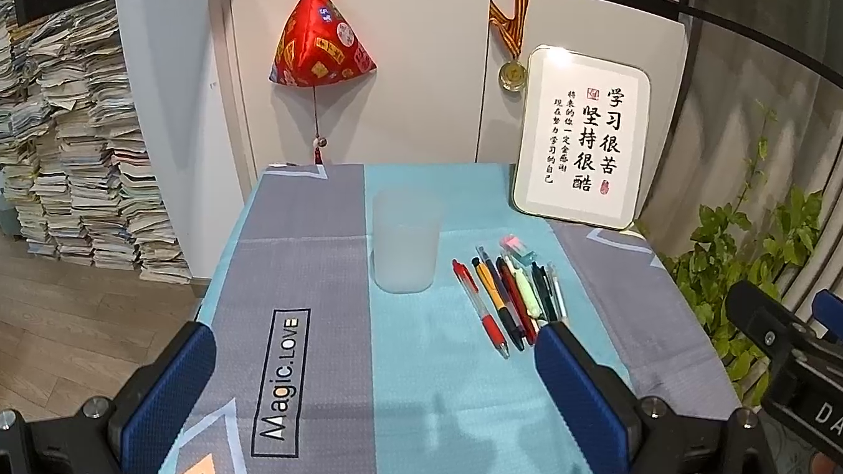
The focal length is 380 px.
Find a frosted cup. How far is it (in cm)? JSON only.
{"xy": [410, 257], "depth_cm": 37.3}
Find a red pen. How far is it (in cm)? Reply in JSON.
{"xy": [463, 274], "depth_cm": 41.9}
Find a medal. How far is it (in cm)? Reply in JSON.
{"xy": [511, 27], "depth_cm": 66.1}
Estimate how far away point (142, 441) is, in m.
0.061
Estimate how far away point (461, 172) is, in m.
0.608
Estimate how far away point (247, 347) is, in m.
0.339
